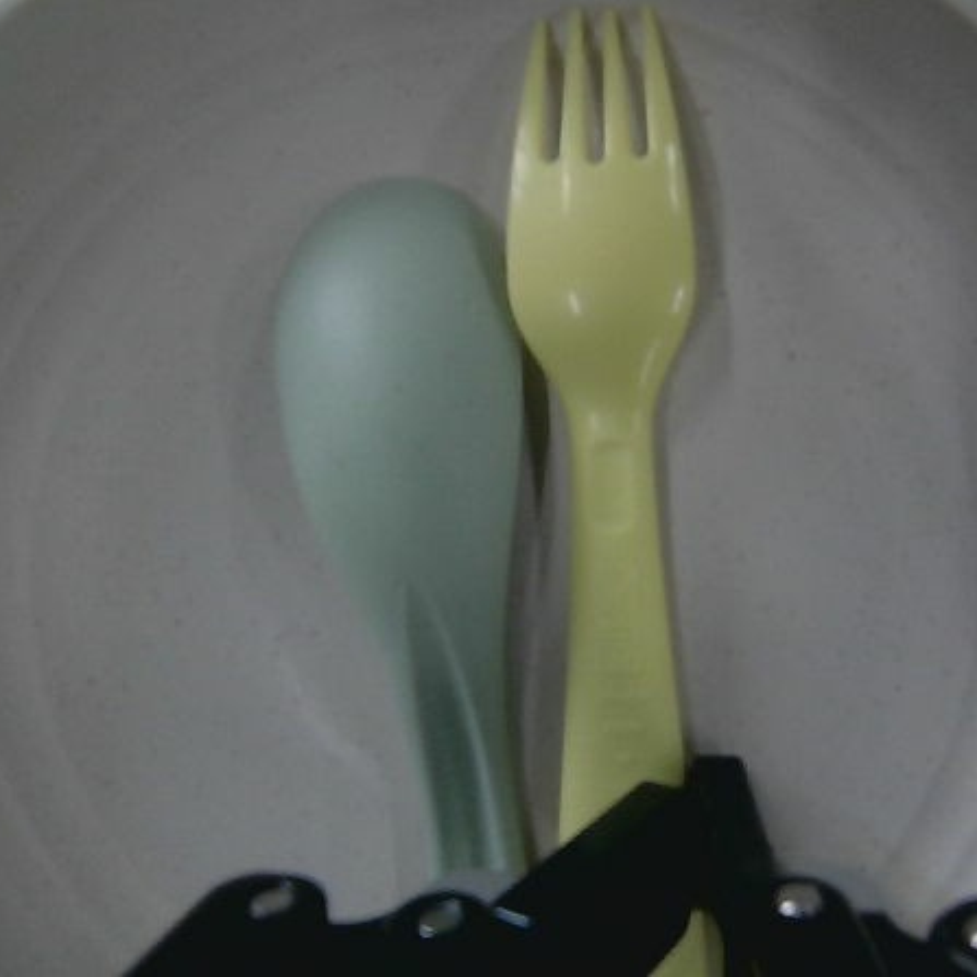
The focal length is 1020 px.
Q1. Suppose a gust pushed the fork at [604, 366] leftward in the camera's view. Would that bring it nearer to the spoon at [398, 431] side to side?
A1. yes

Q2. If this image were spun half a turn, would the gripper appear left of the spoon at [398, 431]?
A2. yes

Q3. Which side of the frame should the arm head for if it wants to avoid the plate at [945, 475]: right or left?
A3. left

